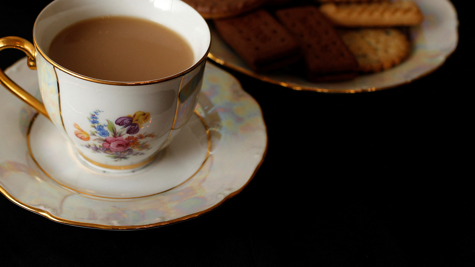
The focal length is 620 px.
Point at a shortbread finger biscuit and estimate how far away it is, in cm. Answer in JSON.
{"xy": [373, 14], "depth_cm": 40.1}
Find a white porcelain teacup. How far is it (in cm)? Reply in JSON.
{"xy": [106, 103], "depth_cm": 25.7}
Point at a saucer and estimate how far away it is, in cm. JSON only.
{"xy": [130, 193], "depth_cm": 27.5}
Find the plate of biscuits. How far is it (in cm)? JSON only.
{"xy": [317, 12], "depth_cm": 39.2}
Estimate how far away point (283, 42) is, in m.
0.36
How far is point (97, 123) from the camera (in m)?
0.26
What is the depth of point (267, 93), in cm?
35.6
